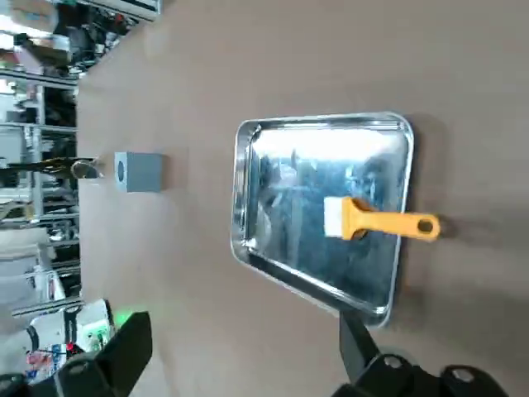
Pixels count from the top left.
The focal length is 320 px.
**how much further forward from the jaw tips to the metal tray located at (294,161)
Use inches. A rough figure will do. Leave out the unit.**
10

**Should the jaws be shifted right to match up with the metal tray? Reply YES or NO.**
YES

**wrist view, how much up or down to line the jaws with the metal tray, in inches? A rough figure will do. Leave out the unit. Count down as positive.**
-3

